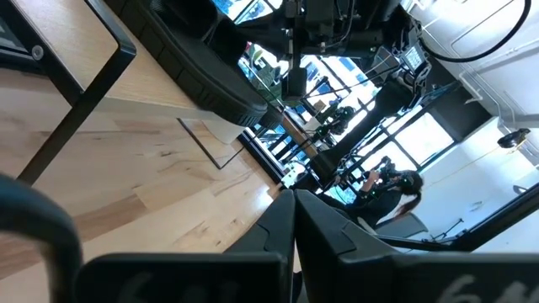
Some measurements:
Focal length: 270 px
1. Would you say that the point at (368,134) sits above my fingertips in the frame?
Yes.
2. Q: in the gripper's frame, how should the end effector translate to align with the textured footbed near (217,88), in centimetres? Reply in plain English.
5.7 centimeters left and 2.8 centimeters up.
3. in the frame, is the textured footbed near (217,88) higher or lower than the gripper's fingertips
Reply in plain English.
In the frame, the textured footbed near (217,88) appears higher than the gripper's fingertips.
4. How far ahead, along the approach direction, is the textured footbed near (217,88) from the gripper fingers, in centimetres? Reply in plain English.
14.4 centimeters or so.
